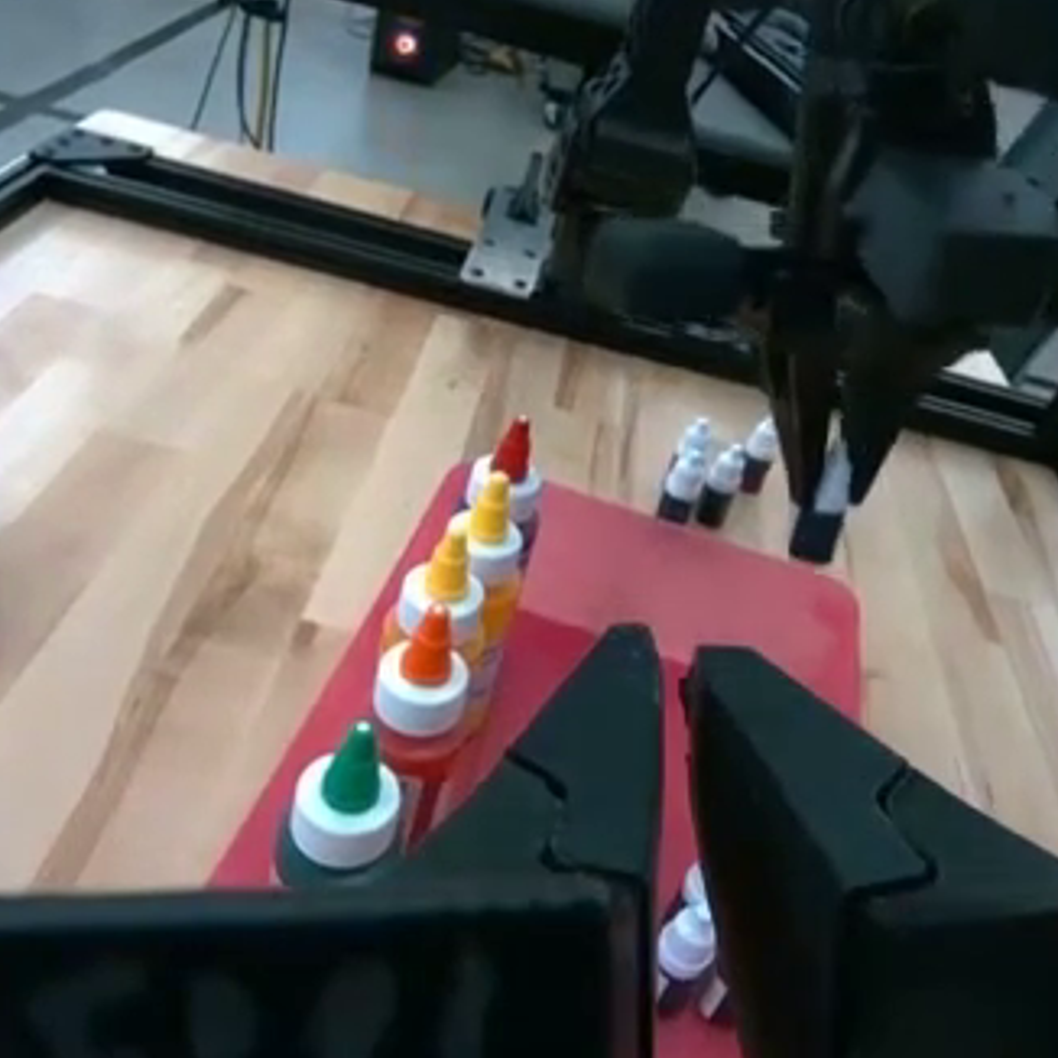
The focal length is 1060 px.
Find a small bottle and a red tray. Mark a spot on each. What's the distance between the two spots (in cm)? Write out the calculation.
Small bottle: at (339, 838), depth ≈ 26.4 cm
Red tray: at (640, 569), depth ≈ 53.3 cm
Offset across the image ≈ 10.1 cm
Depth offset = 53.3 - 26.4 = 26.9 cm
Distance = √(offset across the image² + depth offset²) = √(10.1² + 26.9²) = 28.7 cm
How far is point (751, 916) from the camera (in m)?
0.08
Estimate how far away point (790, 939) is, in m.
0.07
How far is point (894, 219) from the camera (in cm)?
31.6
